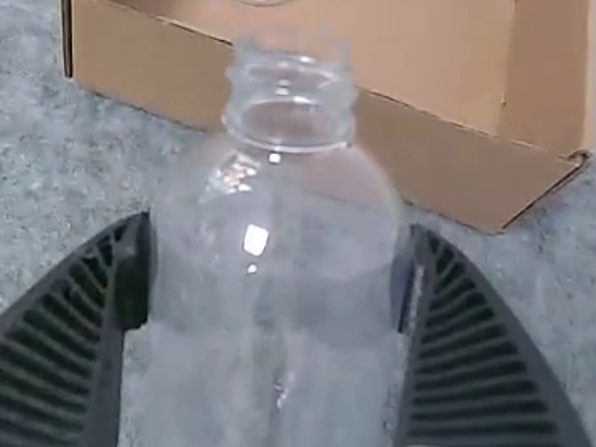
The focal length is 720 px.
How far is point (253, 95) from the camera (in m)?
0.127
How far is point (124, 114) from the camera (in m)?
0.240
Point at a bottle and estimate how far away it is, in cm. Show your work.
Location: (276, 287)
Opposite edges: (153, 264), (403, 273)
Size in pixels = sqrt((403 - 153)^2 + (273 - 264)^2) = 250 px
True size ≈ 4.4 cm
Depth = focal length * true size / size in pixels = 720 * 4.4 / 250 = 12.7 cm
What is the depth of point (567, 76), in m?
0.228
